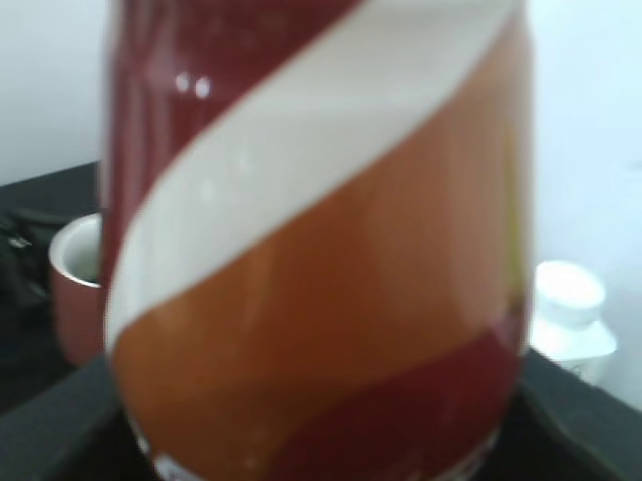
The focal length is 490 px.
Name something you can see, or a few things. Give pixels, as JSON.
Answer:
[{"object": "coffee bottle", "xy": [316, 242]}]

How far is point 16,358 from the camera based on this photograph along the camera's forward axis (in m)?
0.309

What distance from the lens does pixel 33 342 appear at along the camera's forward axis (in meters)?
0.319
